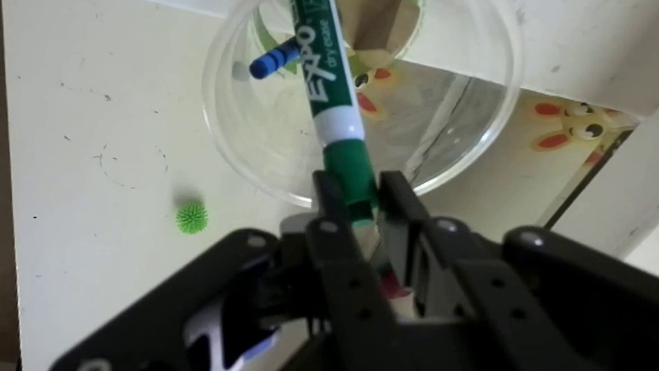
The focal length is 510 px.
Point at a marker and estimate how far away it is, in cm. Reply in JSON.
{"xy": [324, 44], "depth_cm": 18.9}
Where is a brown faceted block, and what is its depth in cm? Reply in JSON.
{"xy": [374, 13], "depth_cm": 20.8}
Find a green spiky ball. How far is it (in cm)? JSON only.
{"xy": [191, 218], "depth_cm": 61.7}
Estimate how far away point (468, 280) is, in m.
0.098
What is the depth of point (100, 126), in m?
0.555
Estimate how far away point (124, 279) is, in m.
0.703
